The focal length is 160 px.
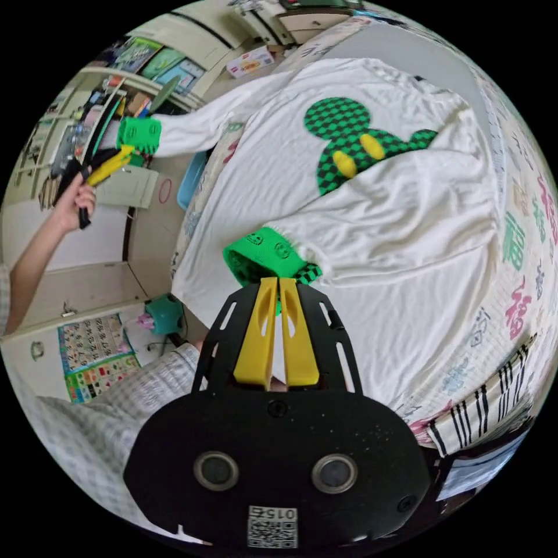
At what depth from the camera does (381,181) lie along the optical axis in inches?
6.95

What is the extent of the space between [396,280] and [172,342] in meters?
1.680

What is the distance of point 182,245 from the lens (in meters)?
0.377

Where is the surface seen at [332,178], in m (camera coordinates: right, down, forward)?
(0.079, -0.158, 0.211)

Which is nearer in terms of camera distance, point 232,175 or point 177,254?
point 232,175

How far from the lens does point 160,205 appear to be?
123.0 centimetres

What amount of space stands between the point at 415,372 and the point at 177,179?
179.7 centimetres

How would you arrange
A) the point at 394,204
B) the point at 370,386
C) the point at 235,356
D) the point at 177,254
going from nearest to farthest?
the point at 235,356, the point at 394,204, the point at 370,386, the point at 177,254

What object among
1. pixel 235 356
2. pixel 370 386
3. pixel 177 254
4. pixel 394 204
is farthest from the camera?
pixel 177 254

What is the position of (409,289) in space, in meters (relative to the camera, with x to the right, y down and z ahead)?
(0.183, 0.010, 0.191)

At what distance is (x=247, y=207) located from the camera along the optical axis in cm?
27.4

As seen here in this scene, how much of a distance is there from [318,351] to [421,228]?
0.231m

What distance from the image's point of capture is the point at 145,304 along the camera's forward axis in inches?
43.23

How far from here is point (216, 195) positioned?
300 mm

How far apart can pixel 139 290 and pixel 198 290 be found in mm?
1924

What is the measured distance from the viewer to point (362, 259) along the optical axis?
0.686ft

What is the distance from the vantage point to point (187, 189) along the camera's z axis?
2.239ft

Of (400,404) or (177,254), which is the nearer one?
(400,404)

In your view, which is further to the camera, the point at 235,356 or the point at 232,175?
the point at 232,175

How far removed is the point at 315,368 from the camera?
0.201ft

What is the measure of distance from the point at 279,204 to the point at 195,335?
1.351m

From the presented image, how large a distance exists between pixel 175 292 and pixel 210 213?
8.88 inches

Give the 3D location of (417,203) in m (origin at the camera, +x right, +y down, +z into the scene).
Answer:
(0.189, -0.110, 0.163)
